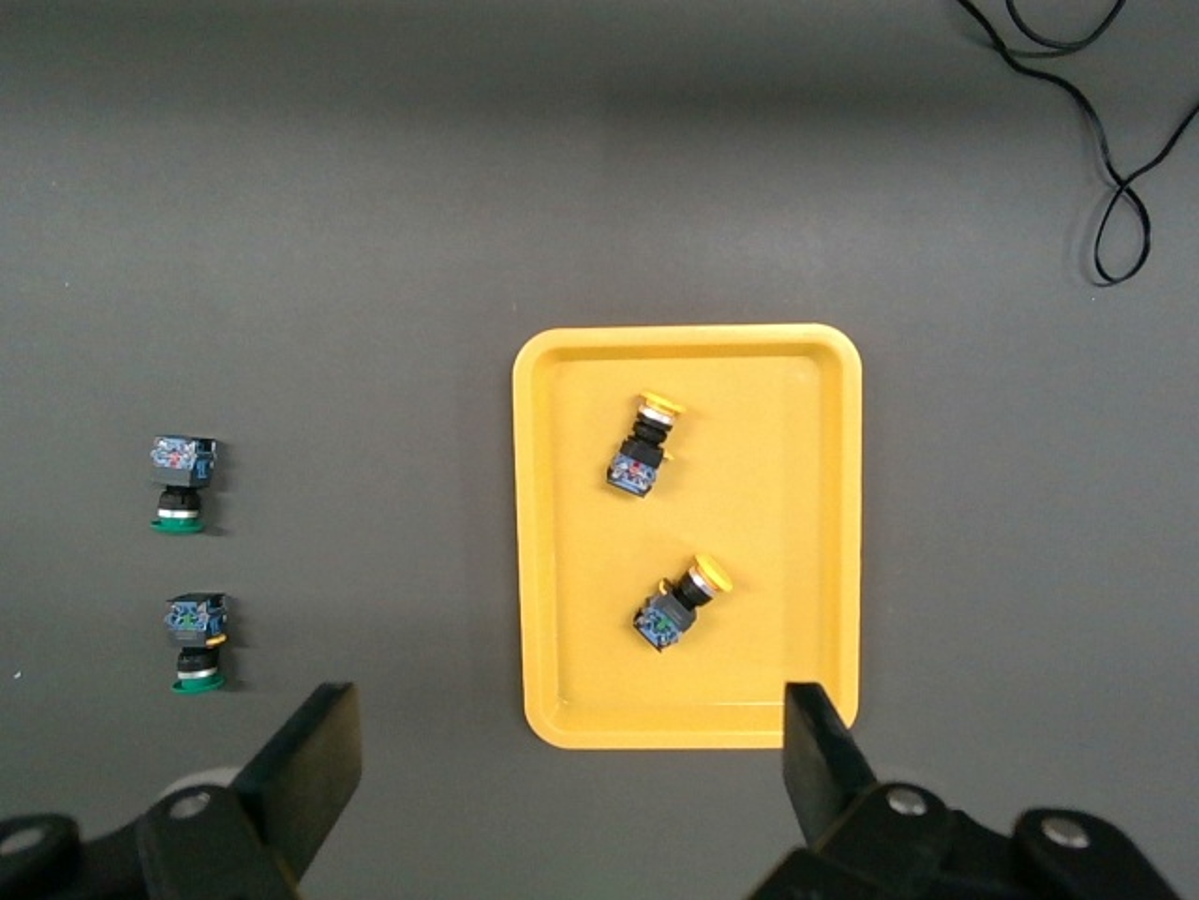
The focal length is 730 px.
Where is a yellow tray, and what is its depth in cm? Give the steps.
Location: (759, 488)
Edge pixels: (687, 327), (687, 747)
Span in the image = 747 − 327 = 420 px
True span ≈ 33.3 cm
Distance from the camera = focal length × true span / span in the image = 730 × 33.3 / 420 = 57.9 cm
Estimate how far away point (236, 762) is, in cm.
62.9
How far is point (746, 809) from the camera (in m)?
0.611
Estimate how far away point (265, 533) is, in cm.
60.8
